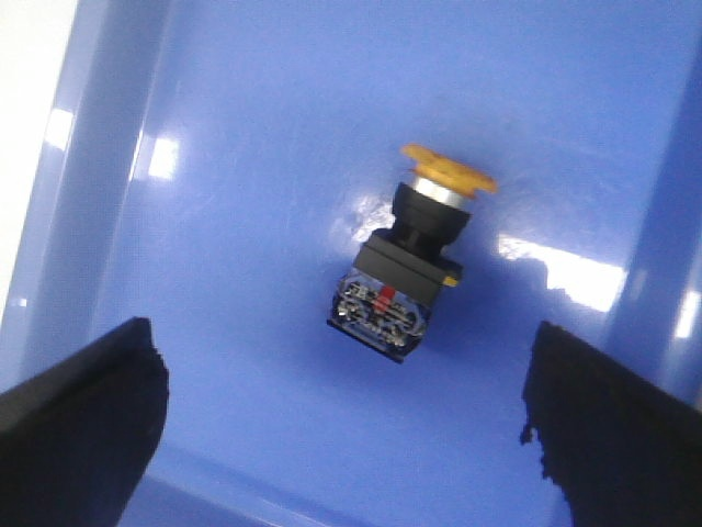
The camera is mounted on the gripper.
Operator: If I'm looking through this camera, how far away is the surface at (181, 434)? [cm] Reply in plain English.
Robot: The surface at (181, 434) lies at roughly 24.3 centimeters from the camera.
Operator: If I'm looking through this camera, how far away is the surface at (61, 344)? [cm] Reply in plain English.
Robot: The surface at (61, 344) lies at roughly 23.4 centimeters from the camera.
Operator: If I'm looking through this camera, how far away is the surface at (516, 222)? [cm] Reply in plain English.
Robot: The surface at (516, 222) lies at roughly 21.1 centimeters from the camera.
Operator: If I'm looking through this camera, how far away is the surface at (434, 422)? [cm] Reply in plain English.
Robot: The surface at (434, 422) lies at roughly 22.1 centimeters from the camera.
